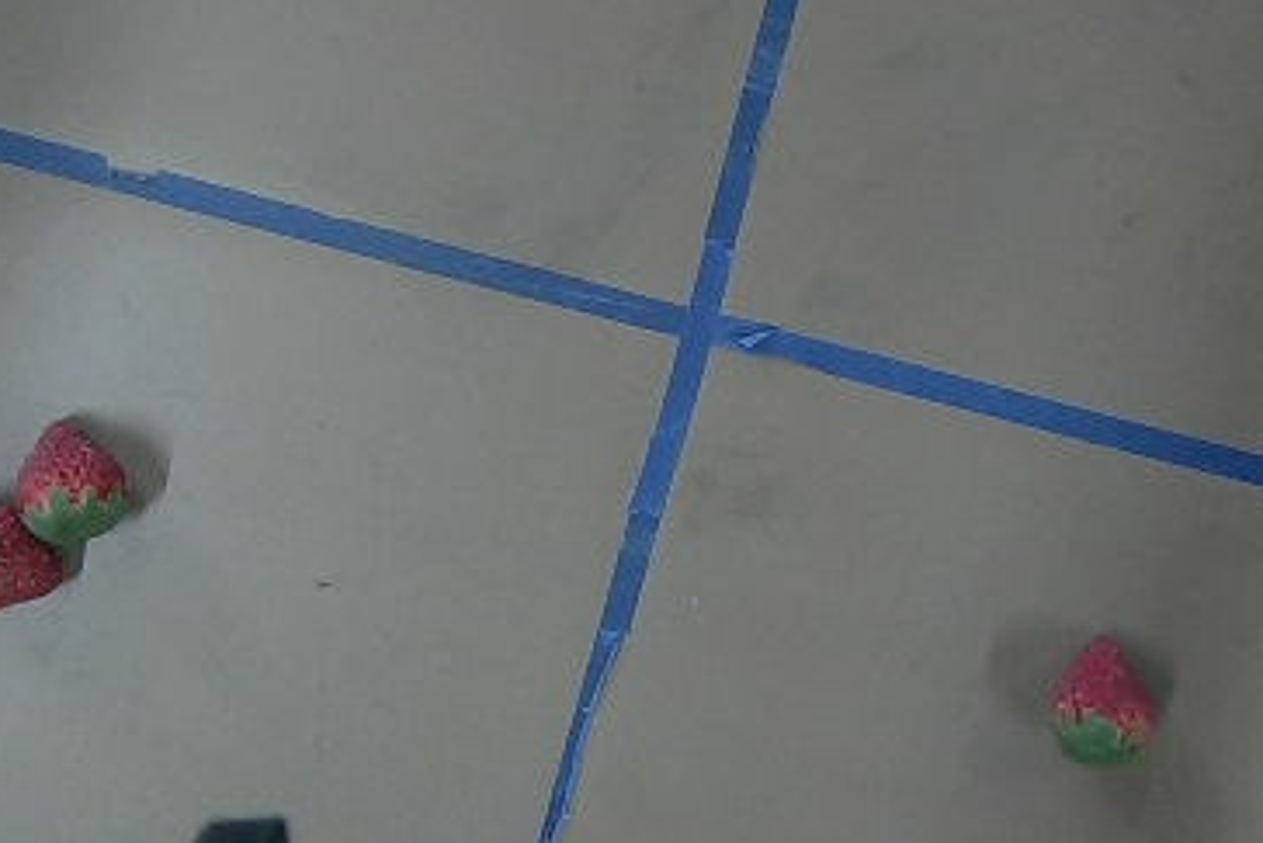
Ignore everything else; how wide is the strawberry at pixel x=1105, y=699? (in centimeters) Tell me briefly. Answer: I'd say 3.3 cm.
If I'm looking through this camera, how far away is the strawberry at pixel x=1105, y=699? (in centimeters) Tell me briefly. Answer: About 49.6 cm.
